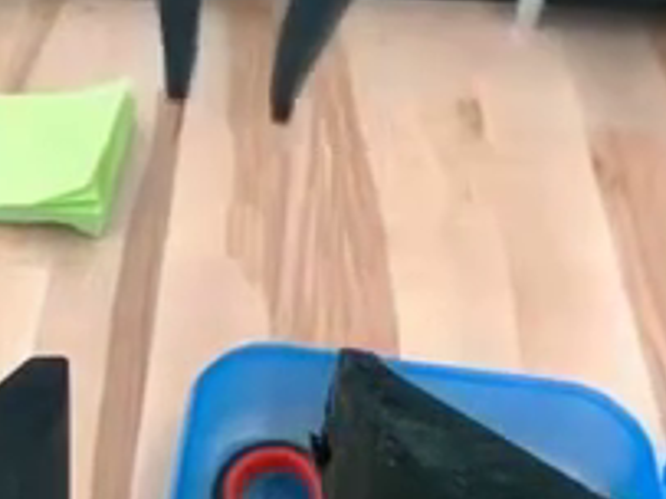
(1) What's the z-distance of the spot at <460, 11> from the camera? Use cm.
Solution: 56.3
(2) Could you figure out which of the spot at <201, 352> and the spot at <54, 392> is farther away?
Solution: spot at <201, 352>
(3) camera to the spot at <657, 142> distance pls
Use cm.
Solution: 50.6
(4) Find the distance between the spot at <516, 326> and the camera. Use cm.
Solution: 42.1
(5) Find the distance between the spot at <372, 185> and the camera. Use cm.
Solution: 46.6
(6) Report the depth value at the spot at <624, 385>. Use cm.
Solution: 40.7
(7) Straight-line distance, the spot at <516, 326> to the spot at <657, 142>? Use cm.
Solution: 13.5
